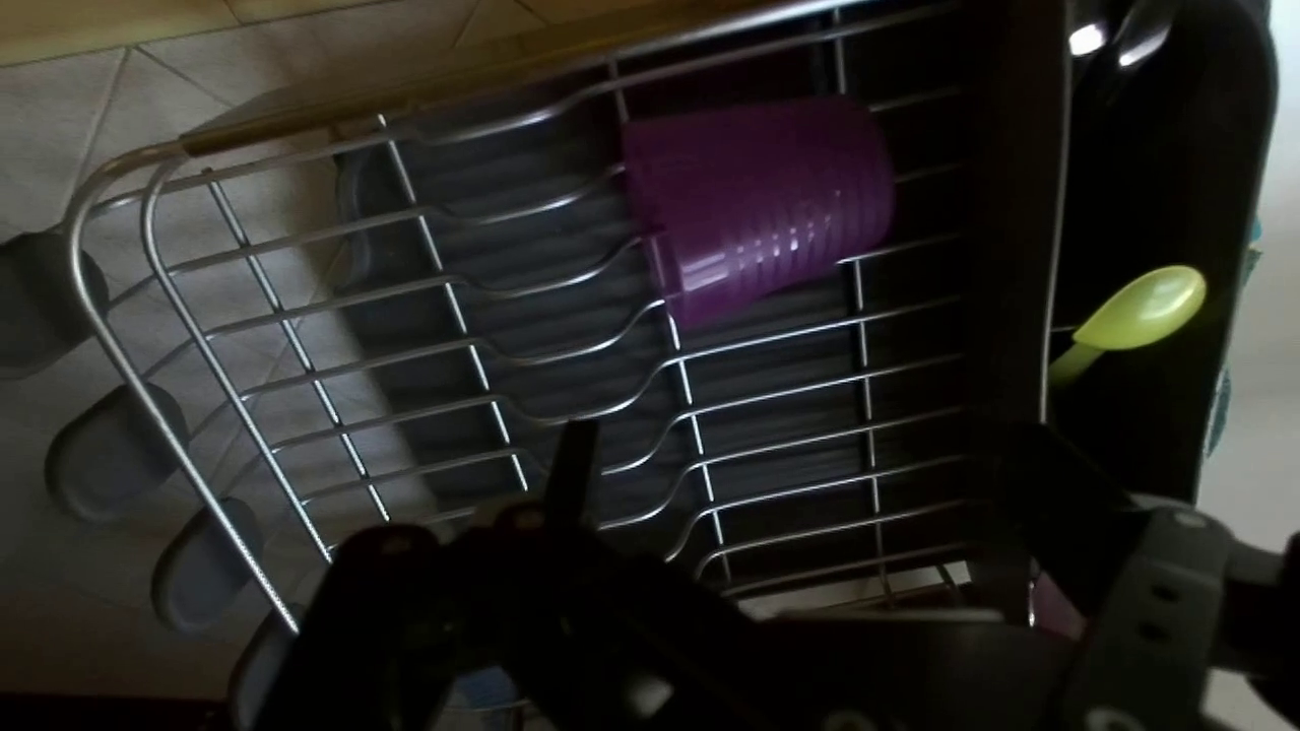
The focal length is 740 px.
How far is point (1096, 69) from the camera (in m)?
0.200
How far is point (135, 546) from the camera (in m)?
0.442
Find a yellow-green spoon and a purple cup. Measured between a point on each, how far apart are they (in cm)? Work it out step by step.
Yellow-green spoon: at (1148, 309), depth: about 22.3 cm
Purple cup: at (761, 202), depth: about 24.4 cm
Difference in the image plane: about 11.9 cm
Depth difference = 24.4 - 22.3 = 2.1 cm
Straight-line distance = sqrt(difference in the image plane^2 + depth difference^2) = sqrt(11.9^2 + 2.1^2) = 12.1 cm
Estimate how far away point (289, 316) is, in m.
0.318
